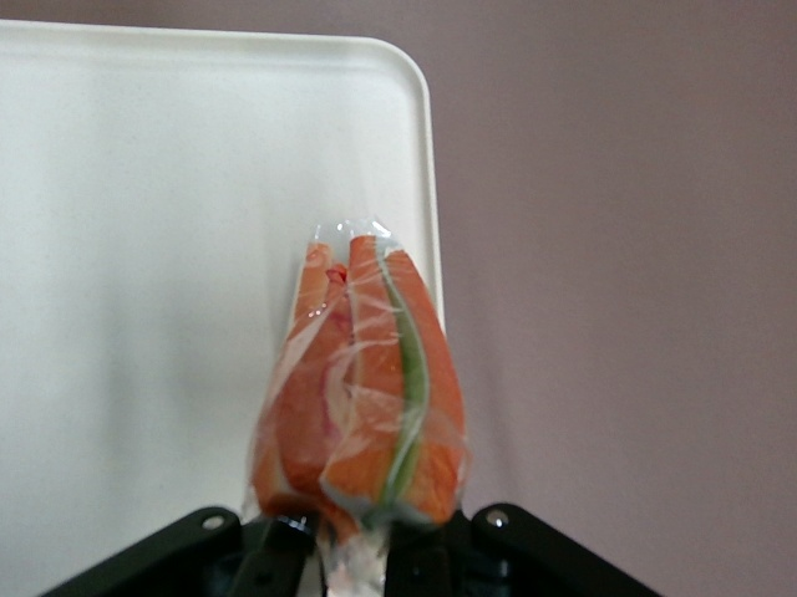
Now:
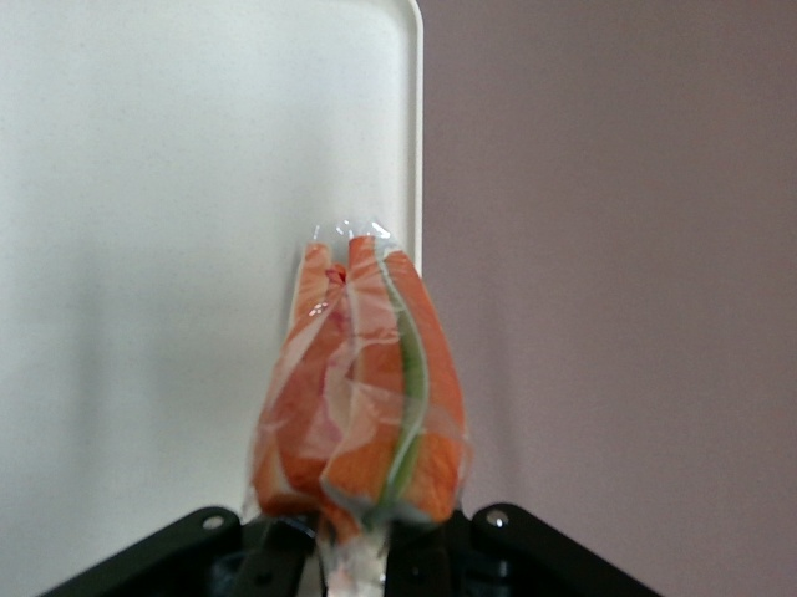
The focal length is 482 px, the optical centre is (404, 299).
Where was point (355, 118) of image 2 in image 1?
[373, 178]
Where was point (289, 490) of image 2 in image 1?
moved
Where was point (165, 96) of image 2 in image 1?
[205, 174]
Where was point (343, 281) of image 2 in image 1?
moved
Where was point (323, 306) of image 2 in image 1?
moved
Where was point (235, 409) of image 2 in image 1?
hidden
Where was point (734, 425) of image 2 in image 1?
[746, 432]
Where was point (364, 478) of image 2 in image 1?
moved
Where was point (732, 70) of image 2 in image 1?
[716, 98]
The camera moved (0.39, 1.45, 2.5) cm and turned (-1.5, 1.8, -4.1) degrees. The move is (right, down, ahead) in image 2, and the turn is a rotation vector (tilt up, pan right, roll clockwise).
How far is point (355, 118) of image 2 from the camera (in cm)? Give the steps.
Match in image 1: (373, 178)
Lens distortion: small
Without the rotation = (373, 178) rotated by (1.5, -1.8, 4.1) degrees = (367, 162)
Shift in y = 162 − 118 = 44 px
Pixels from centre = 162 − 299 = -137 px
Depth = (focal length × move down − pixels from centre × move ahead) / shift = (482 × 1.45 − (-137) × 2.5) / 44 = (698.9 − (-342.5)) / 44 = 1041.4 / 44 = 23.7 cm
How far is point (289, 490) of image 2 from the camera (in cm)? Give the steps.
Match in image 1: it moved, so can't triangulate
Depth by eye ≈ 10.4 cm
